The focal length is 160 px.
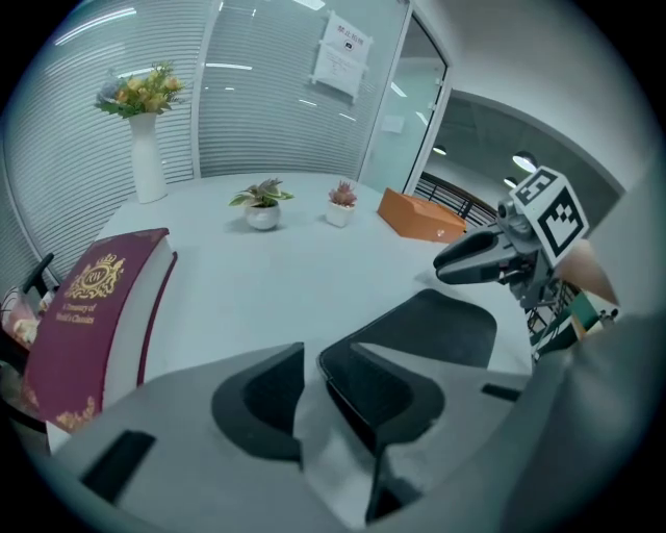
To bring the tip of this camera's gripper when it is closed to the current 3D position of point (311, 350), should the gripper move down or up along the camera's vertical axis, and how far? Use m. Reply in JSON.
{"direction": "down", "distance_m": 0.023}

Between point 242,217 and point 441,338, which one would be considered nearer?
point 441,338

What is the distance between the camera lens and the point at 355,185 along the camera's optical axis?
0.718 meters

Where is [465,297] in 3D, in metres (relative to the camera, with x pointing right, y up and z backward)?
(0.255, -0.059, -0.241)

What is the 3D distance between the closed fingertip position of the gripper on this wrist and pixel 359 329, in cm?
5.3

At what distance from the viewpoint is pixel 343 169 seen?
1.064 m

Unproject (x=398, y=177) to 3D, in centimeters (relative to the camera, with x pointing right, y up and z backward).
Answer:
(86.5, 115.4, -178.8)

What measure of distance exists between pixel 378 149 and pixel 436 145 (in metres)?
4.620

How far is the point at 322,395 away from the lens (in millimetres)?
104

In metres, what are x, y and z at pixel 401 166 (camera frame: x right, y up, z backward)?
(0.888, 1.277, -1.701)

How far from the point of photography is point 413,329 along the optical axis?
16.0 centimetres

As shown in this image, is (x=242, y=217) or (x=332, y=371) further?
(x=242, y=217)

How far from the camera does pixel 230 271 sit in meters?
0.177

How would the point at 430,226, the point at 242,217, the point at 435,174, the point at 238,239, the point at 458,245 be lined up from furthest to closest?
the point at 435,174
the point at 430,226
the point at 242,217
the point at 238,239
the point at 458,245

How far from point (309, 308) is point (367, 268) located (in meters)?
0.119

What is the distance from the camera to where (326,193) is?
0.510 m

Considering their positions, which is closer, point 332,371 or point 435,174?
point 332,371

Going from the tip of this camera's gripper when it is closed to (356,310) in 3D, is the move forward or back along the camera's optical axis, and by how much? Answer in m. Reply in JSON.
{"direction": "forward", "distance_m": 0.066}

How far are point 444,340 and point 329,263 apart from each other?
18.3 centimetres

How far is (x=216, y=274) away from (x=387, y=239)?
0.319 metres

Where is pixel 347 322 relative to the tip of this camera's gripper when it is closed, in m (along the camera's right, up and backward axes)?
(0.009, -0.007, -0.052)

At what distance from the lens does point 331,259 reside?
23.7cm

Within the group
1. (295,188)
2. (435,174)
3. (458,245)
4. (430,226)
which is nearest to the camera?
(458,245)

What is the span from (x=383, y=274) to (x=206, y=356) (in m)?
0.241

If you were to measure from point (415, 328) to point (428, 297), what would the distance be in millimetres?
79

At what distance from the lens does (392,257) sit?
28.2 cm

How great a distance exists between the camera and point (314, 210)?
1.209 ft
